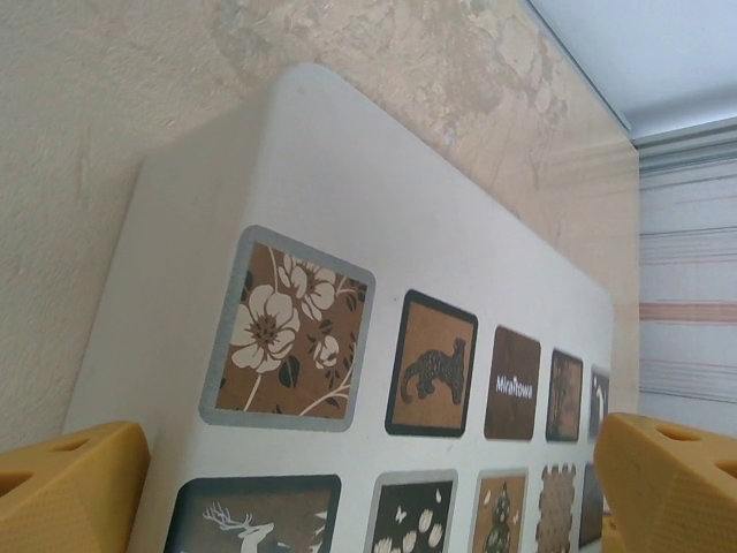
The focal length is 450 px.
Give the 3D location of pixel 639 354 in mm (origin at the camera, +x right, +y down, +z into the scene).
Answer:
(419, 123, 676)

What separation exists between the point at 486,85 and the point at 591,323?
0.20 meters

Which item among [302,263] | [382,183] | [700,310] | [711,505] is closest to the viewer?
[711,505]

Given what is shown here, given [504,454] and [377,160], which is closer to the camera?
[377,160]

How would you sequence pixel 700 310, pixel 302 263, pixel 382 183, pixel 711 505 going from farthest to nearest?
1. pixel 700 310
2. pixel 382 183
3. pixel 302 263
4. pixel 711 505

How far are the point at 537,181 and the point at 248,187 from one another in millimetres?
352

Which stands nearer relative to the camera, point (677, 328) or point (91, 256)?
point (91, 256)

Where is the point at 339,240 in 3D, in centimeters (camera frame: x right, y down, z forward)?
(-0.6, -0.8, 11.0)

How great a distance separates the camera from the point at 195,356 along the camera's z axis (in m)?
0.09

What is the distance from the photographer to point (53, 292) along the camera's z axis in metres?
0.14

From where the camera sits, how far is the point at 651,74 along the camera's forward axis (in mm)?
620

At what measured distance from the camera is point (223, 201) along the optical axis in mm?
103

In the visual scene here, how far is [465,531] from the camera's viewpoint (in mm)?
141

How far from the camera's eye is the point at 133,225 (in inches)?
5.70

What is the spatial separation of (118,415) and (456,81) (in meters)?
0.28

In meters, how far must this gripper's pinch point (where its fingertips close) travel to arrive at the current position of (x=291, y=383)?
0.02

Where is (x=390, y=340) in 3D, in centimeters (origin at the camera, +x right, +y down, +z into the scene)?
(0.7, 1.8, 12.0)

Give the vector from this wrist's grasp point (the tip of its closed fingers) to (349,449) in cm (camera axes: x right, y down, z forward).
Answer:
(-0.4, 0.8, 1.4)

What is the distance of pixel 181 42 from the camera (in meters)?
0.17

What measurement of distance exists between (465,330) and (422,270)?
0.090ft

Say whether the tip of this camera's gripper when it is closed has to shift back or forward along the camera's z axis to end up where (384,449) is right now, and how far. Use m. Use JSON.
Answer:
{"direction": "forward", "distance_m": 0.022}

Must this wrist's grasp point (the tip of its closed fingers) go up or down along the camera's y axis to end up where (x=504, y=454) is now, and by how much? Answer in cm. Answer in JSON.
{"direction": "down", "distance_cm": 3.0}

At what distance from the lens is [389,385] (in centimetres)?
11.8

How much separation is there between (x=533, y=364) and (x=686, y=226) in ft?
2.10

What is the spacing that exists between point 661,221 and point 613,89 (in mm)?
213

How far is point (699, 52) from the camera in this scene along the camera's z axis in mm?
570

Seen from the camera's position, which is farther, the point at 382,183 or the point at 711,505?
the point at 382,183
